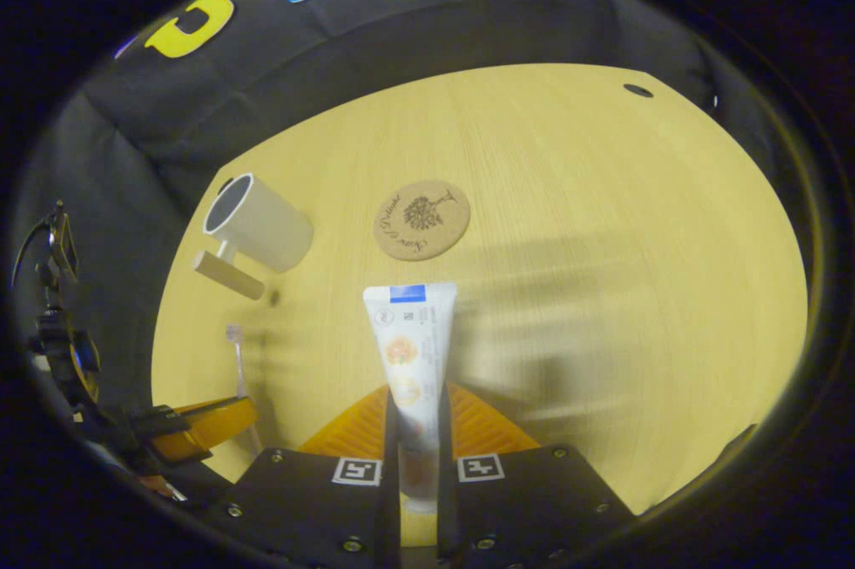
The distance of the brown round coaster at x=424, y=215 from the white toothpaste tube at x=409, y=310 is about 6 inches.
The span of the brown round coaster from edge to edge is 3 inches.
